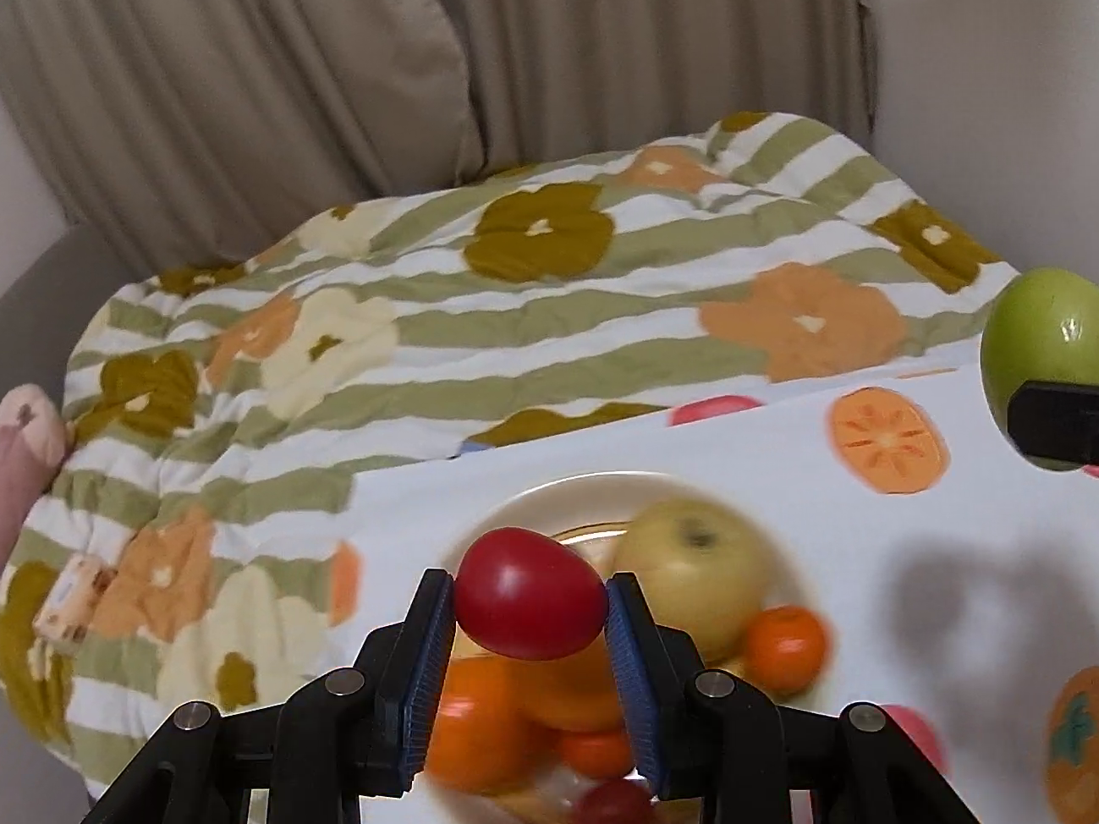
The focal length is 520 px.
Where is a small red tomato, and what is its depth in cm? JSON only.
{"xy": [528, 601], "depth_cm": 10.7}
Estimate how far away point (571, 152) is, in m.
1.095
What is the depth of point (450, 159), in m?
0.972
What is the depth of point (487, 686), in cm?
18.3
